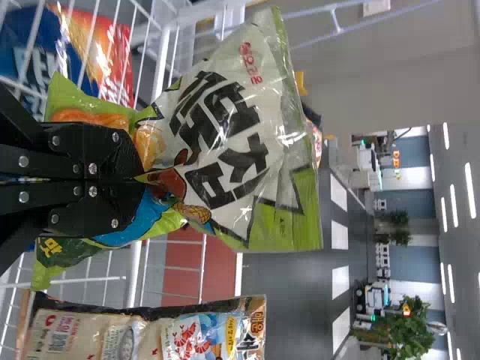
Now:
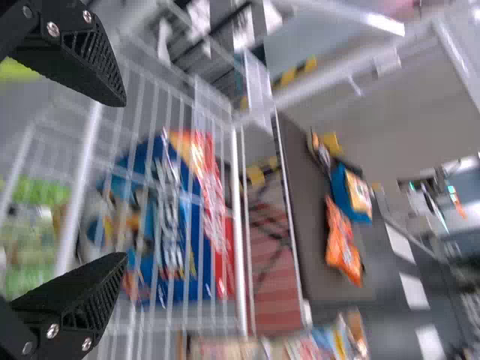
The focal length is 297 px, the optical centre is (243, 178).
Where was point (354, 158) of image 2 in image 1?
[316, 104]
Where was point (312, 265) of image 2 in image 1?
hidden
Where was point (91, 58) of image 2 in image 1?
moved
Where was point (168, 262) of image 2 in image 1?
hidden
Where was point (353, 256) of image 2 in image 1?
hidden
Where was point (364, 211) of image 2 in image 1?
[312, 159]
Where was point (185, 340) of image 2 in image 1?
[31, 306]
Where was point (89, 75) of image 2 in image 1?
moved
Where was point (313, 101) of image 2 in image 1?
[288, 30]
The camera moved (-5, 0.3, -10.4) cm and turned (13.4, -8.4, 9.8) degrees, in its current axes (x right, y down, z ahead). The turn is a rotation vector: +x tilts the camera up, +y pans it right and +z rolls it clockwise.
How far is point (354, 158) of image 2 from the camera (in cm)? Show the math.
In image 1: (316, 104)
Lens distortion: small
Corrected for the turn = (316, 104) rotated by (-13.4, 8.4, -9.8) degrees = (353, 158)
Disparity in x = 353 - 354 = -1 px, too small to triangulate
Depth by eye ≈ 181.0 cm
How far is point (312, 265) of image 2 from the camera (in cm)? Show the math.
In image 1: hidden, so can't triangulate
Depth by eye ≈ 102.5 cm
